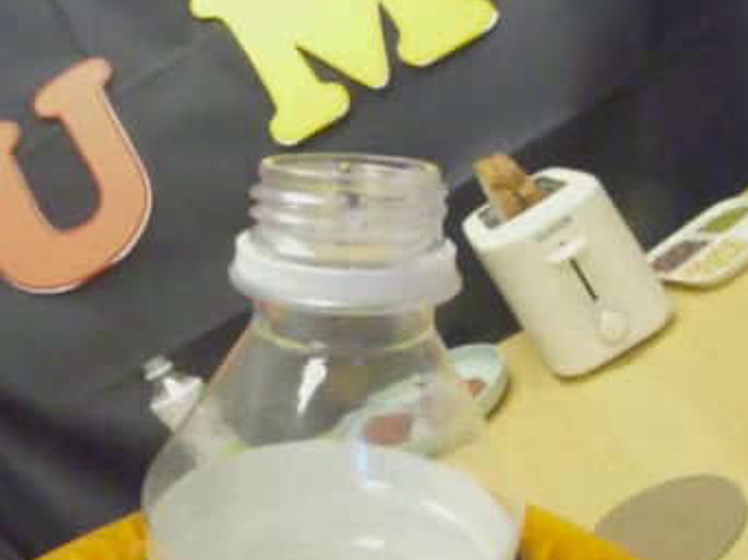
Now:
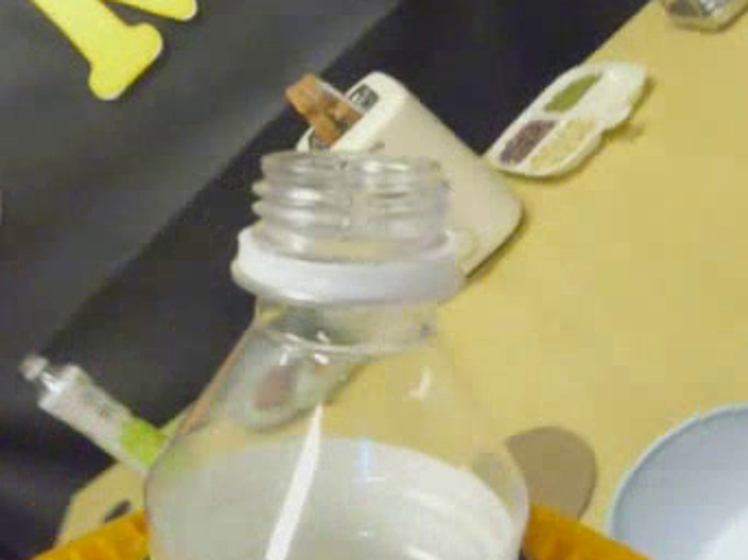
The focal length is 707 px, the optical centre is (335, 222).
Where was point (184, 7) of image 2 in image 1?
[376, 76]
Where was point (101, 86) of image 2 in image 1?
[281, 132]
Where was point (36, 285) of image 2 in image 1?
[160, 302]
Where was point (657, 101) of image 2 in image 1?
out of view
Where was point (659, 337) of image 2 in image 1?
out of view
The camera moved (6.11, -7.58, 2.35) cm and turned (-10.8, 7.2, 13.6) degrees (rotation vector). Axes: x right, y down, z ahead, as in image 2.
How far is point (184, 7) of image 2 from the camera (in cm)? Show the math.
Match in image 1: (376, 76)
Lens distortion: too large to triangulate
Depth by eye ≈ 79.6 cm
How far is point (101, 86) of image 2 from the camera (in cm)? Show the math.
Match in image 1: (281, 132)
Lens distortion: too large to triangulate
Depth by eye ≈ 80.9 cm
